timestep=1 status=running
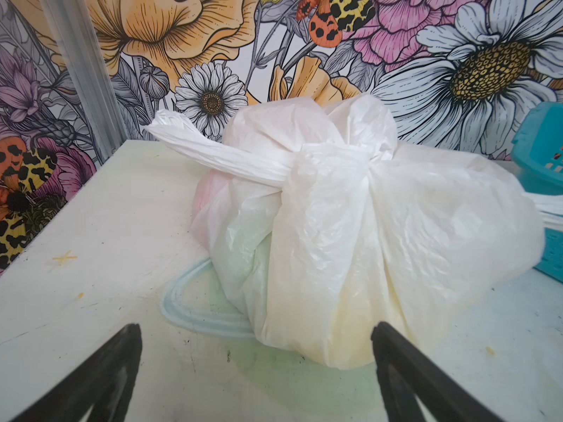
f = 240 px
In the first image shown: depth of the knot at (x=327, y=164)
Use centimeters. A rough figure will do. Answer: 15 cm or so.
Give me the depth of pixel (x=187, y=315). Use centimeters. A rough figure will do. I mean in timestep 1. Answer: 21 cm, roughly.
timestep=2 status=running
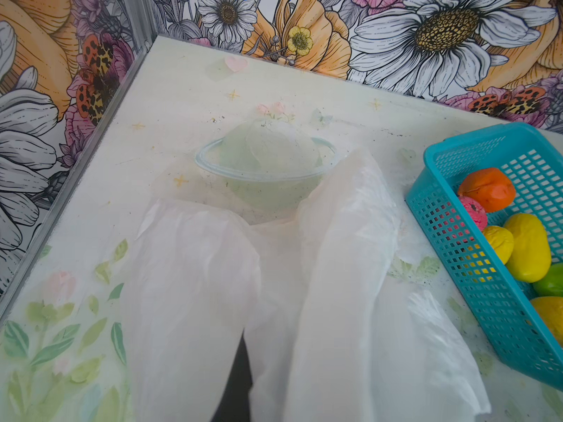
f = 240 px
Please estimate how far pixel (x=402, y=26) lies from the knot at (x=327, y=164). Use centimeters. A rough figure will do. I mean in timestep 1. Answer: The distance is about 34 cm.
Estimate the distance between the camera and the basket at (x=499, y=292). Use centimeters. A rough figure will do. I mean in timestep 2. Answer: Estimated at 35 cm.
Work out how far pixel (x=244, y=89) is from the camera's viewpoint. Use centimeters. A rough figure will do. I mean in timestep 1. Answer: It's about 40 cm away.
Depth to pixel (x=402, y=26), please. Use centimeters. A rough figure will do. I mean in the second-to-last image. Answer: Estimated at 36 cm.
